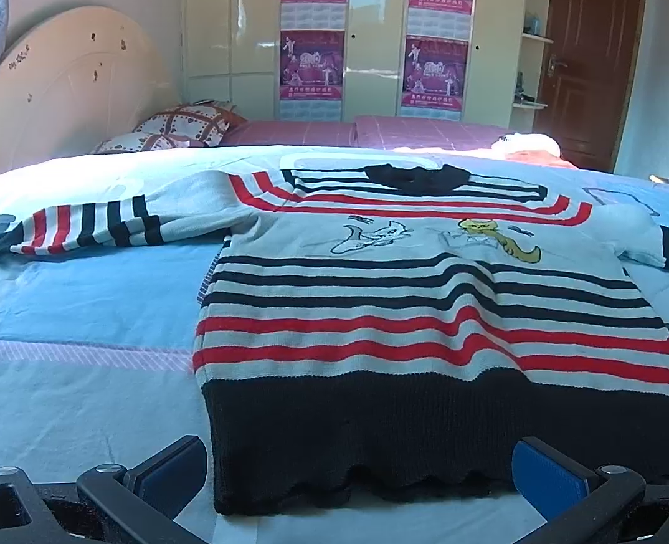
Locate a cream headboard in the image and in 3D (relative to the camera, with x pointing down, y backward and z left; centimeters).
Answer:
[61, 85], at (-67.5, -132.1, 94.0)

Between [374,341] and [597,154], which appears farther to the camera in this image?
[597,154]

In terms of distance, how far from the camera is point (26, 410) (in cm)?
26.3

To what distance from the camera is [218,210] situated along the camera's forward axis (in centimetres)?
55.8

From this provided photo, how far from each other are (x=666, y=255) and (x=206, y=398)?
1.922 feet

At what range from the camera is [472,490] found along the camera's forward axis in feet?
0.745

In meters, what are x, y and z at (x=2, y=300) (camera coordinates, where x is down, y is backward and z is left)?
(0.016, -0.383, 0.335)

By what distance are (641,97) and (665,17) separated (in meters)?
0.777

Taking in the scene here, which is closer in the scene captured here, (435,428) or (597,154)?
(435,428)

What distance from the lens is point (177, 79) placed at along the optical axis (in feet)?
8.462

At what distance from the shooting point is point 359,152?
0.796m

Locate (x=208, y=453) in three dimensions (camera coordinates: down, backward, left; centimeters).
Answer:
(10.2, -24.6, 7.3)

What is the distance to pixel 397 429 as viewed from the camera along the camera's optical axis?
0.266 meters

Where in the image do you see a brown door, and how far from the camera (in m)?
(591, 41), 2.974 m

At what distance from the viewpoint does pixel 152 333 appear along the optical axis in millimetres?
348

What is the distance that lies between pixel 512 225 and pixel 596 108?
3.590 m

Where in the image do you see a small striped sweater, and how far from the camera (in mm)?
(423,321), 362 mm

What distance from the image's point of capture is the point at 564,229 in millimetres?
537

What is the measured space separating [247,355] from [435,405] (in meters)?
0.134

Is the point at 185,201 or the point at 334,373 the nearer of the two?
the point at 334,373
